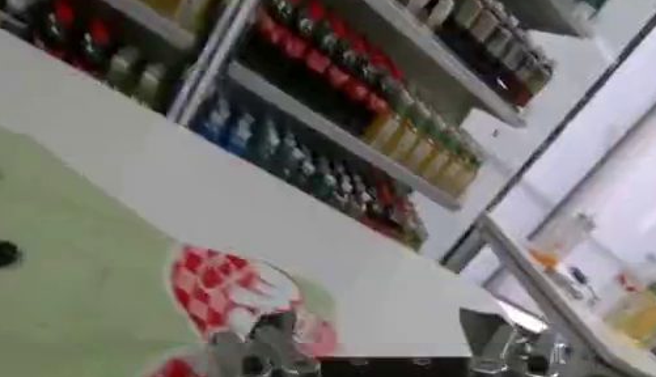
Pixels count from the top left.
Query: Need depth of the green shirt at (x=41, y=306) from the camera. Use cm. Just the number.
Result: 21
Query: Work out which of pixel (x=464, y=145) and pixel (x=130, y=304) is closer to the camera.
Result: pixel (x=130, y=304)
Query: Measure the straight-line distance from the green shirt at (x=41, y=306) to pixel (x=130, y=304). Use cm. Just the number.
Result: 4
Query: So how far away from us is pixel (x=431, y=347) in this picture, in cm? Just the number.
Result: 42
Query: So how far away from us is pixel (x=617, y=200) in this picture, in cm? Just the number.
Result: 258
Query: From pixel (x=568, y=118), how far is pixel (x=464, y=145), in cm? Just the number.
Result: 33
